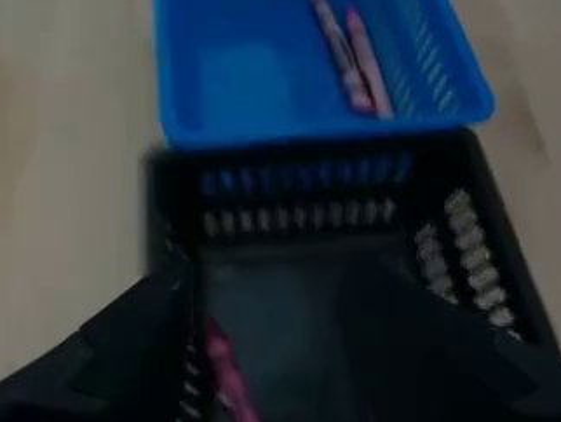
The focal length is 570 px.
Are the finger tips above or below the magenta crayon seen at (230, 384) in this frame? above
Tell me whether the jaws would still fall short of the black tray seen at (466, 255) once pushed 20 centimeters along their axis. no
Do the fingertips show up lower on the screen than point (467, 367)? no
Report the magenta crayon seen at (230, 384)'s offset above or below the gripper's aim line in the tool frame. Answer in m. down by 0.072 meters
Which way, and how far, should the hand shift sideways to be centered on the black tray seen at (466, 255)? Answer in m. right by 0.069 meters
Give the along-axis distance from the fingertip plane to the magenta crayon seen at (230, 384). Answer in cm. 6.1 centimeters
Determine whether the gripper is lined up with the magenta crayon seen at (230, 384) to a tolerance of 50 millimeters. no
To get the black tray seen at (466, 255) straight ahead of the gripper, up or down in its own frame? down
